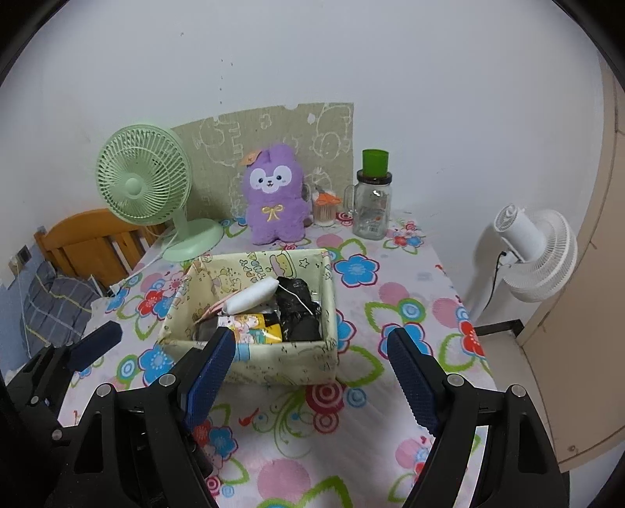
**Question:** How wide should I open the fingers to get around the purple plush @ (272, 186) in inches? Leave out the unit.
**Answer:** 4.8

**Question:** I'm wondering how far the box @ (211, 277) is from the purple plush @ (272, 186). [inches] Leave out the unit.
**Answer:** 9.3

